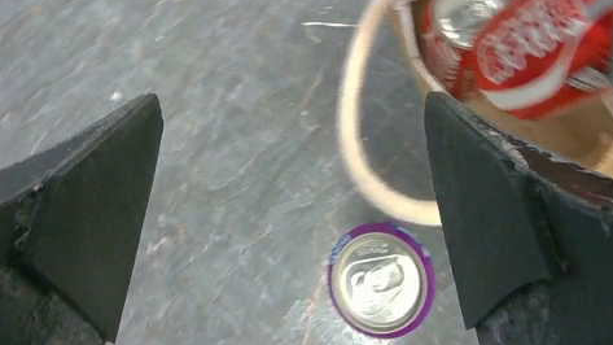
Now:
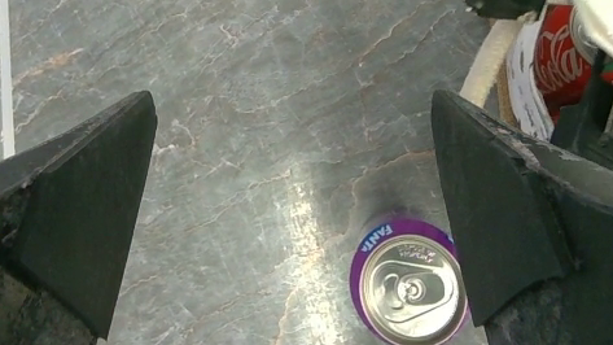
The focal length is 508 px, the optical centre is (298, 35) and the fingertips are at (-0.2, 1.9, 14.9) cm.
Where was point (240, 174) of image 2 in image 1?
[230, 244]
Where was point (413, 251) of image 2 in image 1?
[369, 248]
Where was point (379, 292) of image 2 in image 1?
[352, 292]
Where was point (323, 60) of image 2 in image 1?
[271, 120]
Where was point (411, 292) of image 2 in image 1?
[377, 283]
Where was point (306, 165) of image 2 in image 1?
[284, 215]
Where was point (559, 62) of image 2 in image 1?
[440, 55]
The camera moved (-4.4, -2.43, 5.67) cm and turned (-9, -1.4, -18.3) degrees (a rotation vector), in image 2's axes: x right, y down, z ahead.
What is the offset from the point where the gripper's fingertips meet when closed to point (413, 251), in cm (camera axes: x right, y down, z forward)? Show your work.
In image 1: (369, 248)
Lens distortion: small
Corrected for the turn = (369, 248) rotated by (9, 1.4, 18.3) degrees = (323, 173)
Shift in x = 323 - 413 = -90 px
Pixels from centre = 323 - 298 = 25 px
Depth = (focal length * move right - pixels from centre * move ahead) / shift = (508 * (-4.4) - 25 * 5.67) / (-90) = (-2235.2 - 141.75) / (-90) = -2376.95 / (-90) = 26.4 cm
Right of the camera = (x - centre x) * depth / focal length = (413 - 298) * 26.4 / 508 = 6.0 cm
Down from the camera = (y - centre y) * depth / focal length = (251 - 35) * 26.4 / 508 = 11.2 cm
From the fingertips = (right, down, depth) - fingertips = (6.0, 11.2, 26.4) - (-0.2, 1.9, 14.9) = (6.2, 9.3, 11.5) cm
Between the fingers? no
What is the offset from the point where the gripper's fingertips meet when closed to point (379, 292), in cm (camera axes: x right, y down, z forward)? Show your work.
In image 1: (352, 292)
Lens distortion: small
Corrected for the turn = (352, 292) rotated by (9, 1.4, 18.3) degrees = (294, 205)
Shift in y = 205 - 292 = -87 px
Pixels from centre = 205 - 35 = 170 px
Depth = (focal length * move down - pixels from centre * move ahead) / shift = (508 * (-2.43) - 170 * 5.67) / (-87) = (-1234.44 - 963.9) / (-87) = -2198.34 / (-87) = 25.3 cm
Right of the camera ≈ 4.1 cm
Down from the camera ≈ 13.0 cm
From the fingertips = (right, down, depth) - fingertips = (4.1, 13.0, 25.3) - (-0.2, 1.9, 14.9) = (4.3, 11.1, 10.4) cm
Between the fingers? no
